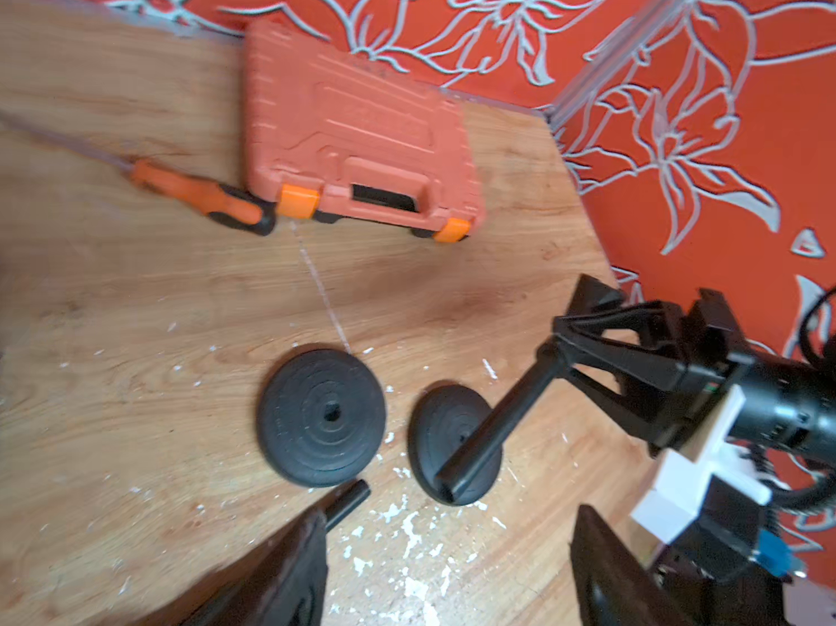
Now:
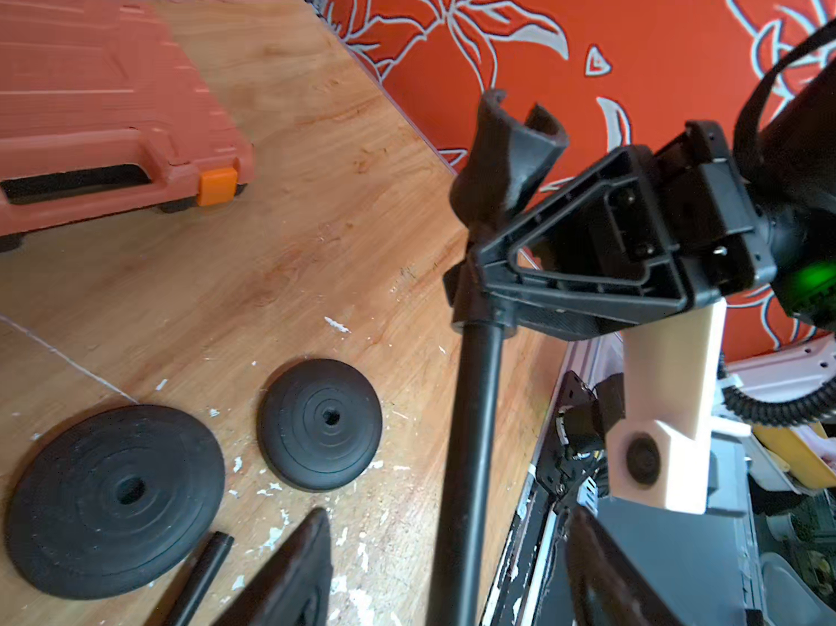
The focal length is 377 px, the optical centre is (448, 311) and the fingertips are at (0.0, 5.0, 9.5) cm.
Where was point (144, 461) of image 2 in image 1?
[345, 397]
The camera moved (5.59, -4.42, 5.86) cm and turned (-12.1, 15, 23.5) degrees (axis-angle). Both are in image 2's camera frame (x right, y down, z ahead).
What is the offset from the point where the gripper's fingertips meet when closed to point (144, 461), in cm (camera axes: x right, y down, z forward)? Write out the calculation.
Match in image 1: (345, 397)
Lens distortion: small
With the camera's turn undone = (345, 397) rotated by (12.1, -15, -23.5) degrees = (268, 379)
Parallax in x = 268 - 144 = 124 px
Pixels from centre = 268 - 448 = -180 px
Depth = (focal length * move right - pixels from centre * move ahead) / parallax = (377 * 5.59 - (-180) * 5.86) / 124 = (2107.43 - (-1054.8)) / 124 = 3162.23 / 124 = 25.5 cm
Right of the camera ~ -20.6 cm
Down from the camera ~ 9.6 cm
Offset = (right, down, depth) - fingertips = (-20.6, 9.6, 25.5) - (0.0, 5.0, 9.5) = (-20.6, 4.6, 16.0) cm
Between the fingers? no
